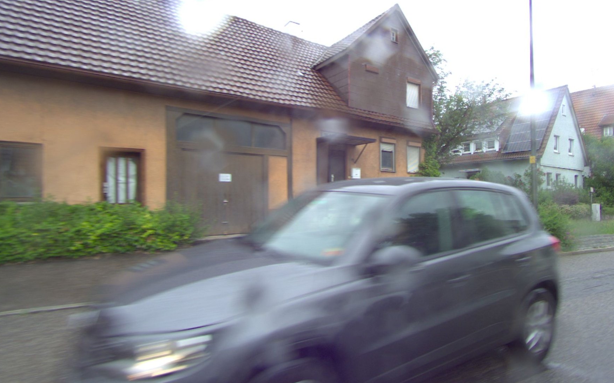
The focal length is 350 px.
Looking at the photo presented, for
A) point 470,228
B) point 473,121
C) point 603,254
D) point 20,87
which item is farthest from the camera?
point 473,121

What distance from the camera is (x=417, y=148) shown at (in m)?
15.0

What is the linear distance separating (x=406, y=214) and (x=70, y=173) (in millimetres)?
7978

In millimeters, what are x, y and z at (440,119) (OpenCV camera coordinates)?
(7685, -3995, 19554)

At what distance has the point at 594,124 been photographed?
3346 cm

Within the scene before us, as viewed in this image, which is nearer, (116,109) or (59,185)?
(59,185)

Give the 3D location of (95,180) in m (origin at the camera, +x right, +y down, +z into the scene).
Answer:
(-5.07, -0.26, 8.50)

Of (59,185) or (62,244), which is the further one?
(59,185)

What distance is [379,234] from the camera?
4.09 meters

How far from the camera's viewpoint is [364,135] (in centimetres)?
1331

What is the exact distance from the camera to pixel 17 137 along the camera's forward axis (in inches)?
304

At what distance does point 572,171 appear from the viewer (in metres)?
24.1

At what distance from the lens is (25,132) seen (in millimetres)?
7823

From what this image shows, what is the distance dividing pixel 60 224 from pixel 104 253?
0.95m

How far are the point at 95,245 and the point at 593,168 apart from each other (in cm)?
3000

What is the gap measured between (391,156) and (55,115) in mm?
11019

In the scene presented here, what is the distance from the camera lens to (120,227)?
746cm

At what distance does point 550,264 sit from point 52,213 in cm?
859

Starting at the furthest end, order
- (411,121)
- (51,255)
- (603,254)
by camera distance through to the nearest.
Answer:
(411,121)
(603,254)
(51,255)

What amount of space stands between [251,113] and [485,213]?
29.0 ft

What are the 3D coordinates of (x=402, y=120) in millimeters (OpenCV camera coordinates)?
(3920, -2827, 14065)

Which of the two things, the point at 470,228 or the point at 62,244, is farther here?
the point at 62,244

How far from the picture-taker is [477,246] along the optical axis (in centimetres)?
283
